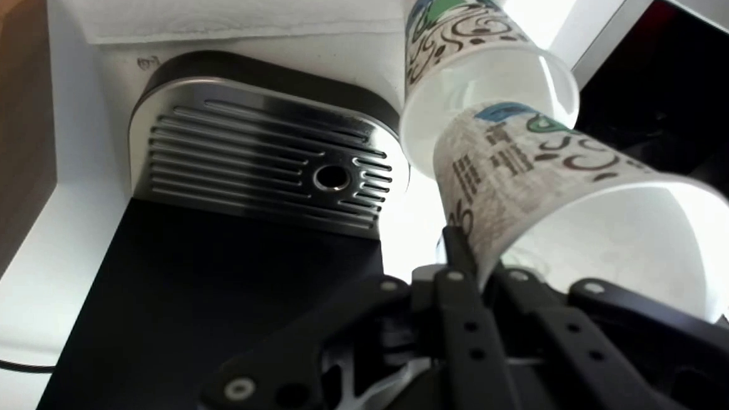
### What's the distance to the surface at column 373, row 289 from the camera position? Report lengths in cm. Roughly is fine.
12 cm

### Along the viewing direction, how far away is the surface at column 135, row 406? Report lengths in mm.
250 mm

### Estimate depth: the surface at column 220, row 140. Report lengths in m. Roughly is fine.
0.32 m

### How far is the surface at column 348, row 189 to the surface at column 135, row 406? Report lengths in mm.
196 mm

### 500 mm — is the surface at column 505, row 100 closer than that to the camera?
Yes

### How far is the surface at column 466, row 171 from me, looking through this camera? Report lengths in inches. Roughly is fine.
7 in

